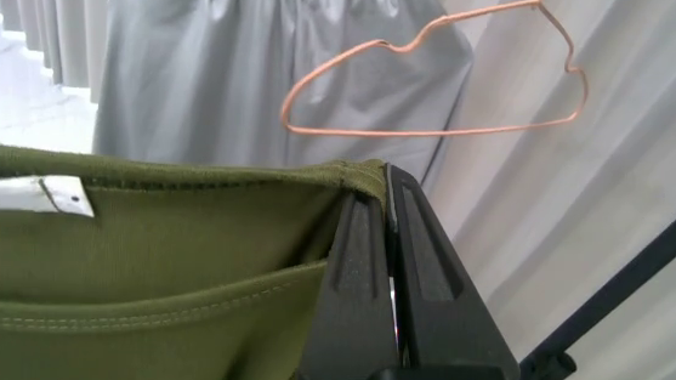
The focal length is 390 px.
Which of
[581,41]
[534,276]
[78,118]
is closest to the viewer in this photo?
[581,41]

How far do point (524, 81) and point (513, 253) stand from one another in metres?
0.437

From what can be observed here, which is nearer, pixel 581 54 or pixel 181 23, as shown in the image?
pixel 181 23

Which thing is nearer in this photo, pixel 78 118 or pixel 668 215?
pixel 668 215

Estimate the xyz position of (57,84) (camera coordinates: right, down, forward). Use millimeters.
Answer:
(-1227, -463, 1749)

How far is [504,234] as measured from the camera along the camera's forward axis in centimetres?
103.2

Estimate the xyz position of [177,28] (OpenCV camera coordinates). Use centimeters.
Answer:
(-15.3, -15.5, 38.1)

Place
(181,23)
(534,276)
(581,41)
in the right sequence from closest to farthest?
(181,23) < (581,41) < (534,276)

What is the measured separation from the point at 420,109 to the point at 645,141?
2.016ft

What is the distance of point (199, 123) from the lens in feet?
1.413

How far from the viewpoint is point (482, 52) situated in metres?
0.912

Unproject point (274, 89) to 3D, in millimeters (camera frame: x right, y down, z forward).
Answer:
(-68, -109, 430)

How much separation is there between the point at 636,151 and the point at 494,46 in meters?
0.383

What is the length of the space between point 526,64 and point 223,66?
742mm

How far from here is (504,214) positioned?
1.015 meters

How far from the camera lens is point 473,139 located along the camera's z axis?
3.266 feet

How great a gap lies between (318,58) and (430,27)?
0.125m

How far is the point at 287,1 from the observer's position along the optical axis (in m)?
0.384

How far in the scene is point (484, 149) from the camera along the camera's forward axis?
3.241 feet

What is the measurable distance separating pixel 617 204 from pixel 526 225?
0.203 m

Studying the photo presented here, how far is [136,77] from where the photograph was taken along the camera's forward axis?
0.405m

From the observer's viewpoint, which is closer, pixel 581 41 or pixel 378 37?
pixel 378 37

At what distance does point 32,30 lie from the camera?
1781mm
